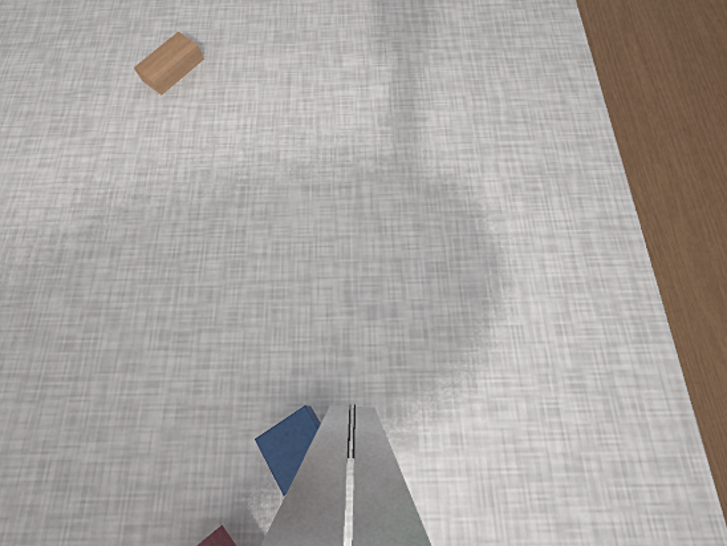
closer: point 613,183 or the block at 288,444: block at 288,444
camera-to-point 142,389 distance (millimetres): 294
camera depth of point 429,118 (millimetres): 372
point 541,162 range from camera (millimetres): 360
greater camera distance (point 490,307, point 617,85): point 617,85
